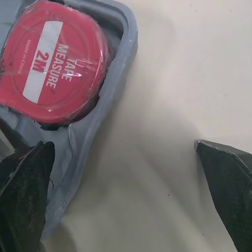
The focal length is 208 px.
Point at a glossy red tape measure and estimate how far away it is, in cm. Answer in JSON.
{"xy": [57, 68], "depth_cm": 8.4}
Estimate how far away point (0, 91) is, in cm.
9.4
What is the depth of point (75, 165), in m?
0.093
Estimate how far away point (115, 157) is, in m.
0.104
